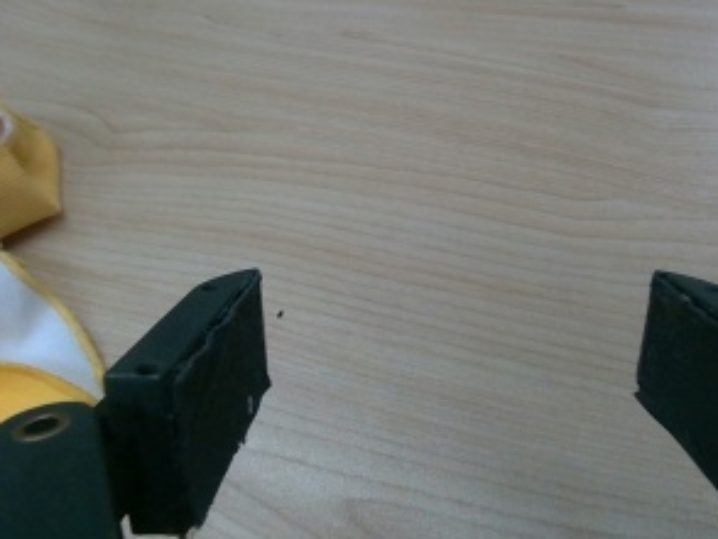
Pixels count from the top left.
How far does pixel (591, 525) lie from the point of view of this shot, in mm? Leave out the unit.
125
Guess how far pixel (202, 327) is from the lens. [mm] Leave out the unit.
77
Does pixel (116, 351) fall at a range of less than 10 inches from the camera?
yes
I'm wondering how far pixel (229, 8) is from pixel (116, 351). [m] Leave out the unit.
0.239
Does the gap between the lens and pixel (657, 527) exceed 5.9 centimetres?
yes
